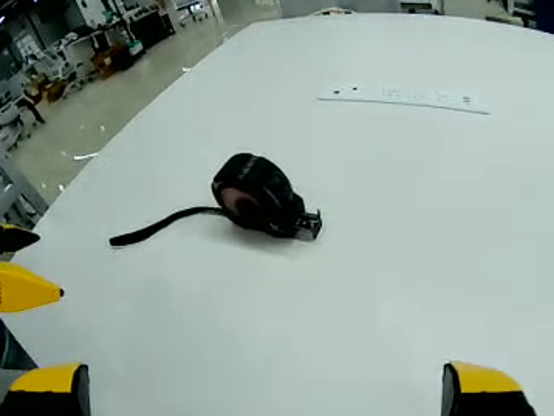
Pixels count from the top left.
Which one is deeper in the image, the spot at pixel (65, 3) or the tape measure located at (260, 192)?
The spot at pixel (65, 3).

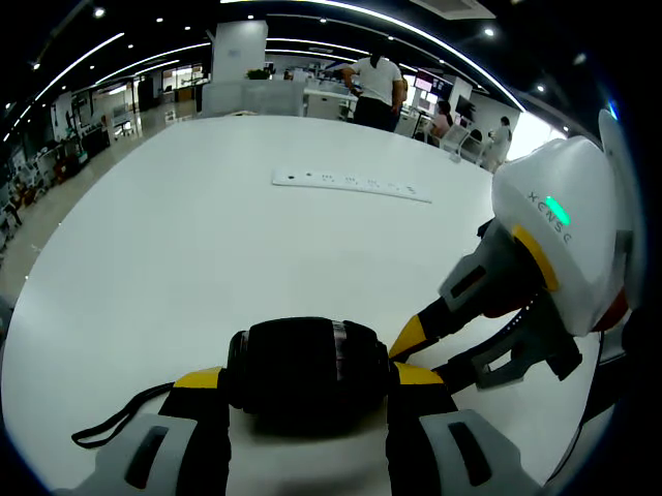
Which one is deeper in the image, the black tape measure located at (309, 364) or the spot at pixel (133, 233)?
The spot at pixel (133, 233).

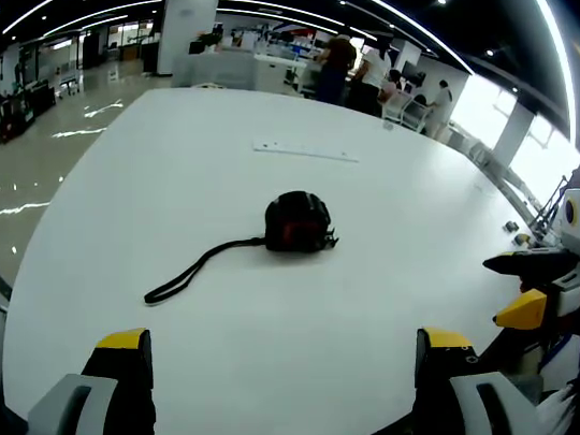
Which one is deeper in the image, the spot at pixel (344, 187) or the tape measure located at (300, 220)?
The spot at pixel (344, 187).

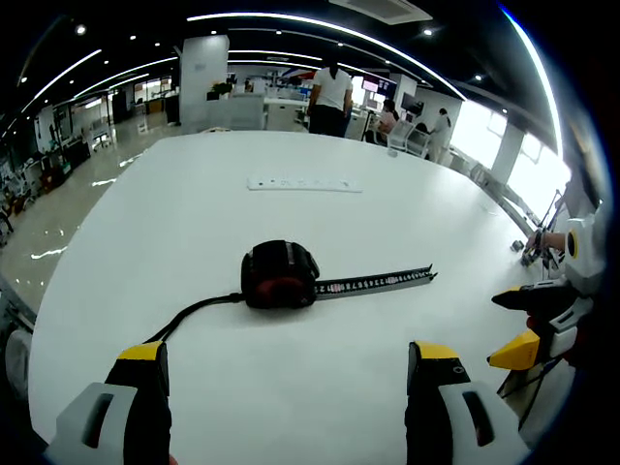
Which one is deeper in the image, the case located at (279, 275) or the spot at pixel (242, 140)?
The spot at pixel (242, 140).

